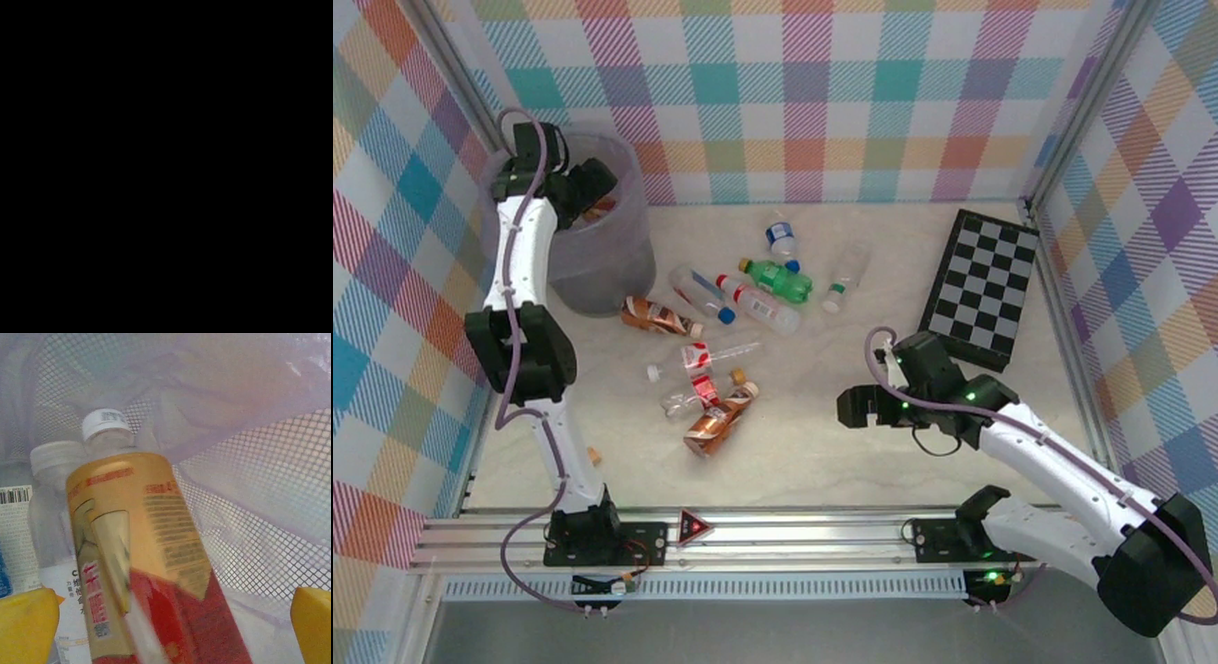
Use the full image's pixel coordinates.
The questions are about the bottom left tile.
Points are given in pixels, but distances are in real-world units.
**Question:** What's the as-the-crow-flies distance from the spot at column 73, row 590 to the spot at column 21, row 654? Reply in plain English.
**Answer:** About 4.3 inches.

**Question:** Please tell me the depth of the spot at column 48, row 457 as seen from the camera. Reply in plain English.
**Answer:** That's 7.5 inches.

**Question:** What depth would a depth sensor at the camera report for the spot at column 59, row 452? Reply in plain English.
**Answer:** I'd say 7.6 inches.

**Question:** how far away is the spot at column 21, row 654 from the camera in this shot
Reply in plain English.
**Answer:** Maybe 2.9 inches.

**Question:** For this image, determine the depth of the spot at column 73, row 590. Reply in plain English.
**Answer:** 7.0 inches from the camera.

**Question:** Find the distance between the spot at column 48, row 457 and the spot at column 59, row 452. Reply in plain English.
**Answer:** Around 0.3 inches, point to point.

